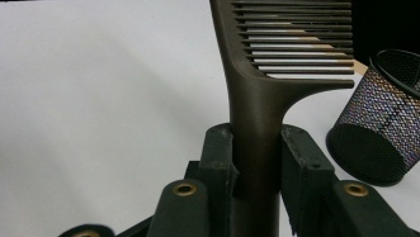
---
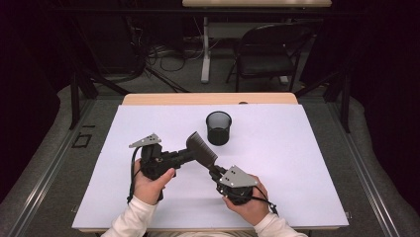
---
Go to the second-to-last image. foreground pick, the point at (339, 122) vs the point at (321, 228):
the point at (321, 228)
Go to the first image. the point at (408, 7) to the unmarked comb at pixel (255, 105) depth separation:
124.7 cm
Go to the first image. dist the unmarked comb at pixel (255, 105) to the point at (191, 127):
18.7 cm
